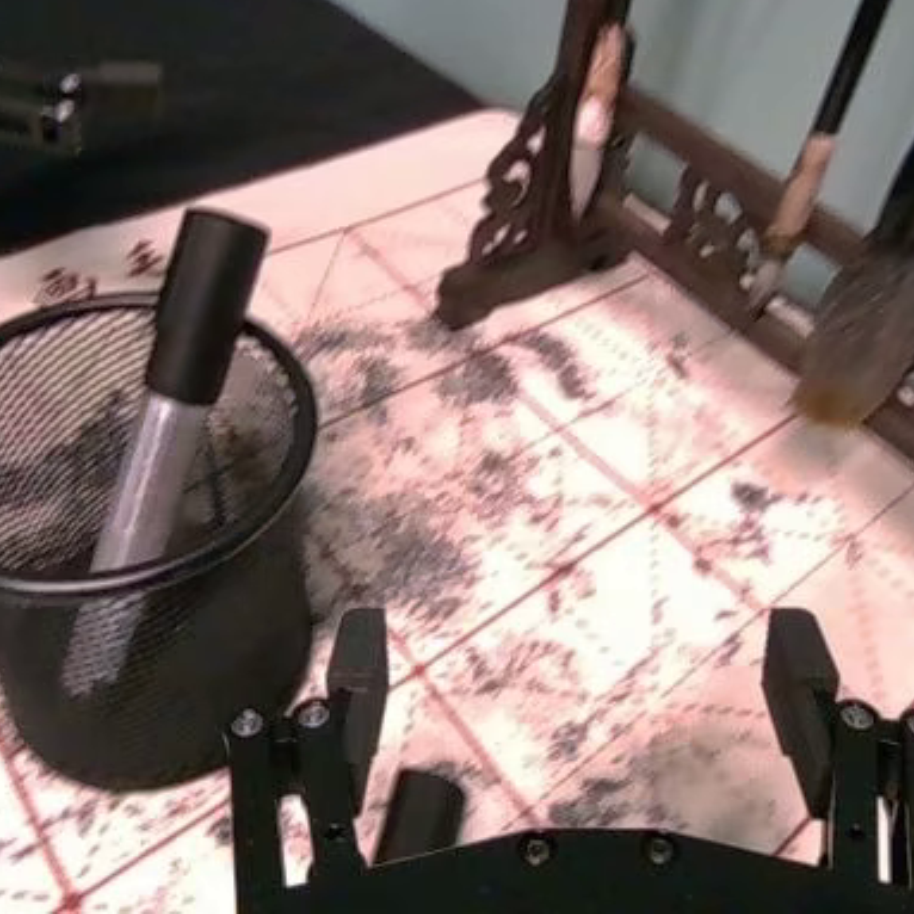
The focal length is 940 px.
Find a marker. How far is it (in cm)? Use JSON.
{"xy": [414, 814], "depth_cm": 22.6}
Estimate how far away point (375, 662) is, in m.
0.15
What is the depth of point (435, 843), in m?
0.22
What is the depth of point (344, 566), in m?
0.30
